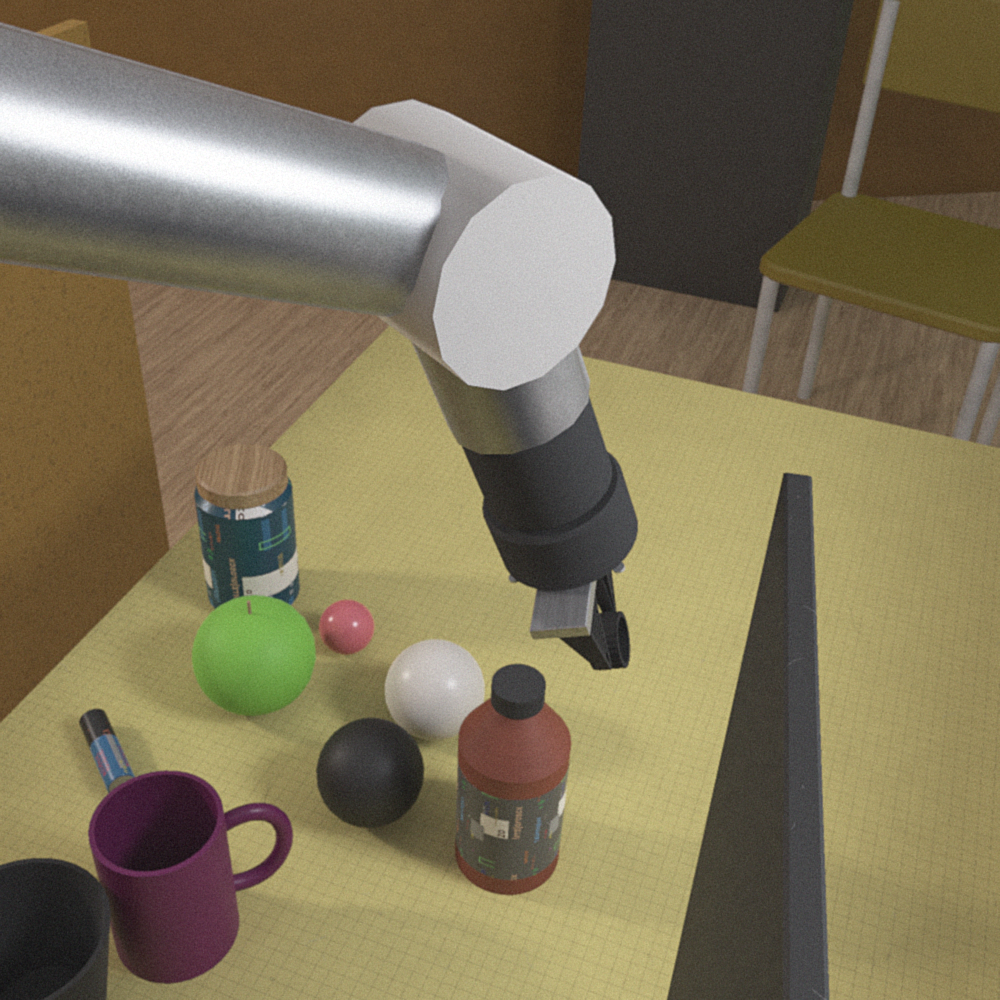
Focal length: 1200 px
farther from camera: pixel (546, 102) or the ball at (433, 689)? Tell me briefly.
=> The farther one is pixel (546, 102).
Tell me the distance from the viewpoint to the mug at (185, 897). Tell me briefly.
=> I'd say 24.5 in.
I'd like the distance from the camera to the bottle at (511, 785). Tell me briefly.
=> Close to 25.9 in.
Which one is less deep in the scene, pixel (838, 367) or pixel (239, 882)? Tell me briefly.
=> Pixel (239, 882), it seems.
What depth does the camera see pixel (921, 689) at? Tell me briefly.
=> It's roughly 34.2 in from the lens.
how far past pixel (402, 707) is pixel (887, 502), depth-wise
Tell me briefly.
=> Around 10.9 in deeper.
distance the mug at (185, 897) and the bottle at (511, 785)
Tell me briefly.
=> Just about 7.1 in.
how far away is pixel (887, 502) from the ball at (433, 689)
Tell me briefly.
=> About 19.4 in apart.
